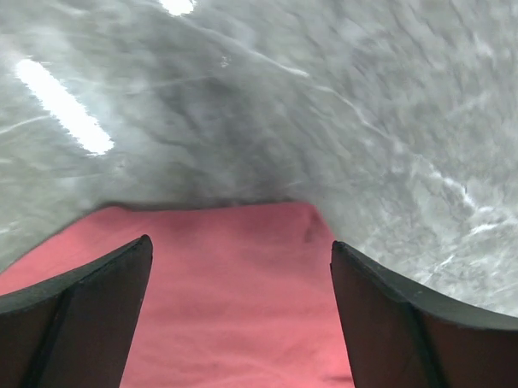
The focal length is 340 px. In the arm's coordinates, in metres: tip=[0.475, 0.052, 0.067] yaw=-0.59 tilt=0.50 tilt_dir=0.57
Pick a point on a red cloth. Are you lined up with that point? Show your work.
Red cloth: at (238, 333)
Where the gripper would land: (225, 203)
Gap right in the image ≈ 0.008 m
Gap up in the image ≈ -0.105 m
Image right, in the arm's axes = (cos(yaw), sin(yaw)) = (cos(-0.59), sin(-0.59)) = (0.831, -0.556)
Image up, in the arm's axes = (-sin(yaw), cos(yaw)) = (0.556, 0.831)
Move = gap right × image right + gap up × image up = 0.008 × (0.831, -0.556) + (-0.105) × (0.556, 0.831) = (-0.052, -0.092) m
Goal = tip + move = (0.475, 0.052) + (-0.052, -0.092) = (0.423, -0.040) m
Distance to move = √((-0.052)² + (-0.092)²) = 0.106 m
Lined up (within 0.02 m)? 0.106 ≥ 0.02, so no
